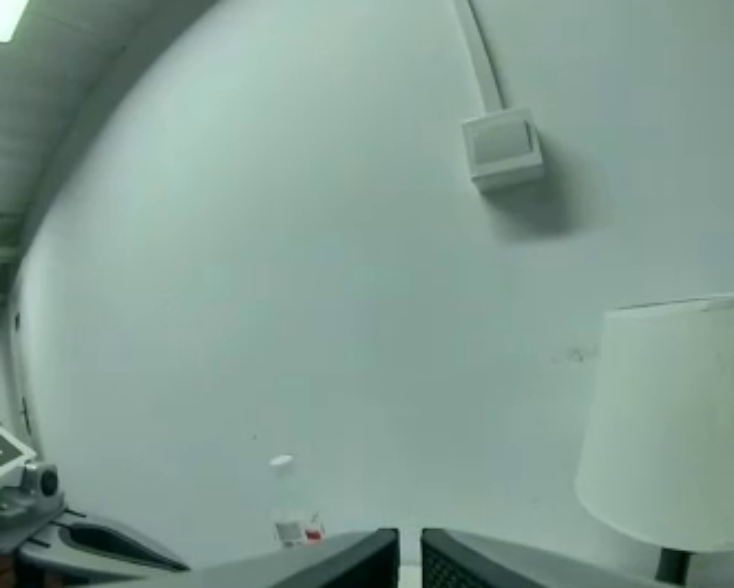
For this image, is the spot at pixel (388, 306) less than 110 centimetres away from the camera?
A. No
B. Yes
B
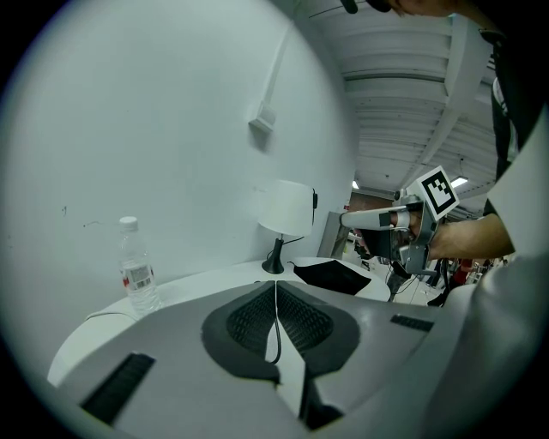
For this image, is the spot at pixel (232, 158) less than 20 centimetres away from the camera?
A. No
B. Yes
A
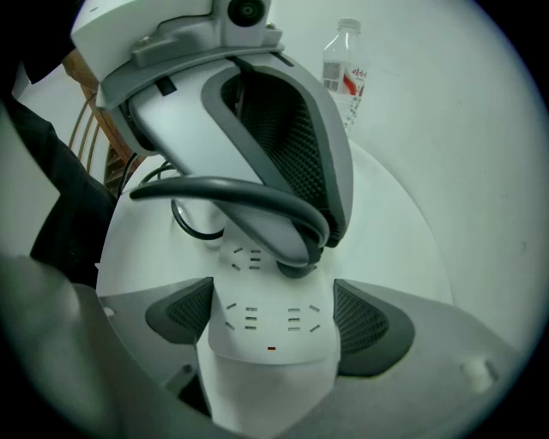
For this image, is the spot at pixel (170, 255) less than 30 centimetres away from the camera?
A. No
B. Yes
B
